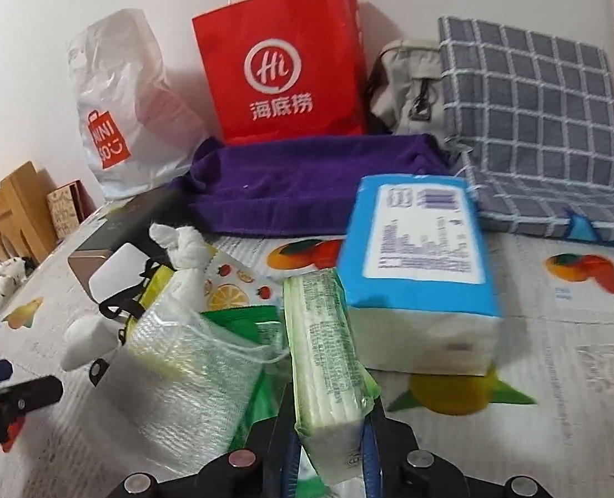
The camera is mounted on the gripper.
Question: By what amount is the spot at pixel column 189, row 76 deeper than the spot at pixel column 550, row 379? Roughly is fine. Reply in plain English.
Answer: Estimated 44 centimetres.

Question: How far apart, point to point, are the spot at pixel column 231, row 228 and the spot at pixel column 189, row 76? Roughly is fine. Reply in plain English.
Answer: It's about 44 centimetres.

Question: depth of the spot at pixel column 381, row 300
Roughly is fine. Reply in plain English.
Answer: The spot at pixel column 381, row 300 sits about 16 centimetres away.

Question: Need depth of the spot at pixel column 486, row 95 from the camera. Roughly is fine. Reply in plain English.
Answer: 34 centimetres, roughly.

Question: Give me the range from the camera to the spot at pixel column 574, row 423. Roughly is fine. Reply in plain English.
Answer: Estimated at 13 centimetres.

